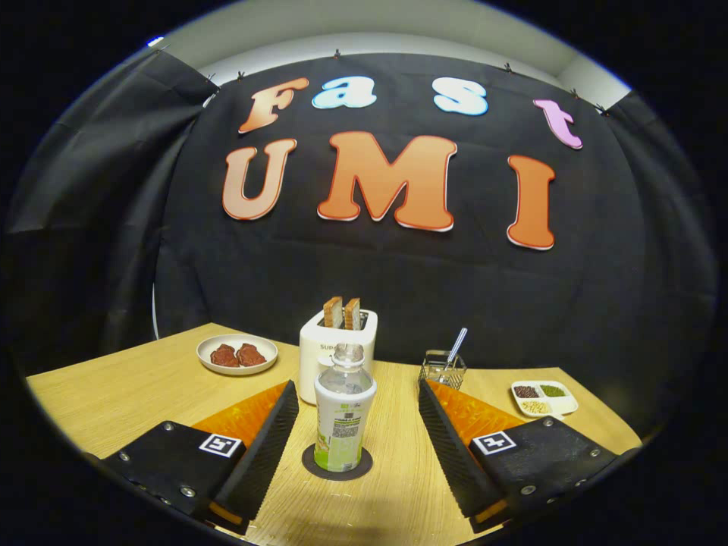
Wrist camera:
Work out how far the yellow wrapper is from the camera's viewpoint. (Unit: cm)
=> Yellow wrapper not visible
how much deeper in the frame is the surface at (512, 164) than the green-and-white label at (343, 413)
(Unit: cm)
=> 32.6 centimetres
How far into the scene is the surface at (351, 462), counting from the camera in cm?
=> 19.0 centimetres
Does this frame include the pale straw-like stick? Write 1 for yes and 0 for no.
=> 1
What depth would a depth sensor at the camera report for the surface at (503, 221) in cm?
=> 51.0 centimetres
